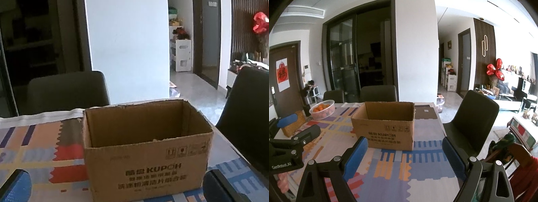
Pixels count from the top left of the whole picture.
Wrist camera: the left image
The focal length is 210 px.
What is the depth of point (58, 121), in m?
0.74
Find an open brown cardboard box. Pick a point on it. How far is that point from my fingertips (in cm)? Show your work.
Where the fingertips would meet: at (116, 165), depth ≈ 13.1 cm
Open brown cardboard box: at (147, 152), depth ≈ 33.9 cm
Forward = object depth − fingertip depth = 33.9 − 13.1 = 20.8 cm
Right of the fingertips ≈ 5.1 cm
Down from the fingertips ≈ 3.4 cm
Total distance = √(forward² + right² + down²) = √(20.8² + 5.1² + 3.4²) = 21.7 cm
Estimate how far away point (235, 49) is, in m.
2.30
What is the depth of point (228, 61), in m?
2.43
